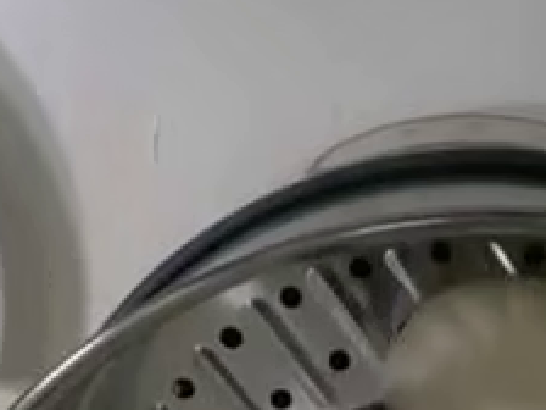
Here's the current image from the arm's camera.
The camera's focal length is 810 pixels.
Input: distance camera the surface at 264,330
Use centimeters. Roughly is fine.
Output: 25
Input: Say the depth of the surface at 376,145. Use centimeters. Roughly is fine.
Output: 38
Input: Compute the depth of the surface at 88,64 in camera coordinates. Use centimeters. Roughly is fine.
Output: 39
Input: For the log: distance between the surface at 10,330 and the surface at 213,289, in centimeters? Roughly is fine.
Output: 25
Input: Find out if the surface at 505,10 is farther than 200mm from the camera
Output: Yes.
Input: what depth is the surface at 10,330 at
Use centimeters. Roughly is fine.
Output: 43
